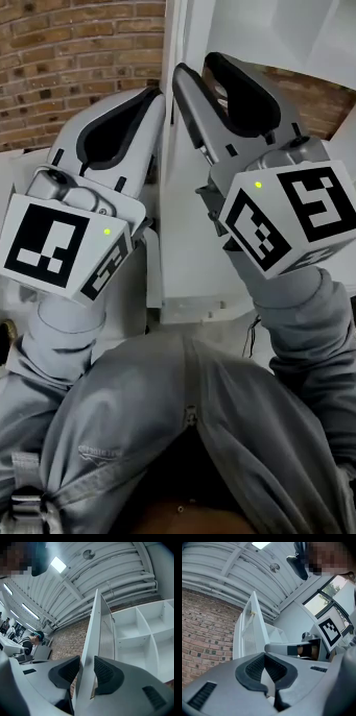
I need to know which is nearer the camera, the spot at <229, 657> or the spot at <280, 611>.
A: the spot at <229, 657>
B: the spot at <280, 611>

A

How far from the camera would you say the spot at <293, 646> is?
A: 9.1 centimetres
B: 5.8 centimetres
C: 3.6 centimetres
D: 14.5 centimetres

A

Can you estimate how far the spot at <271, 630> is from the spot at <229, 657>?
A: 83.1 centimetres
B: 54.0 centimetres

A

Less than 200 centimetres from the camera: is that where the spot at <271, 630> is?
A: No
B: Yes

B

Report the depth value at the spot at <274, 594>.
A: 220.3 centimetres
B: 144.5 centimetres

B

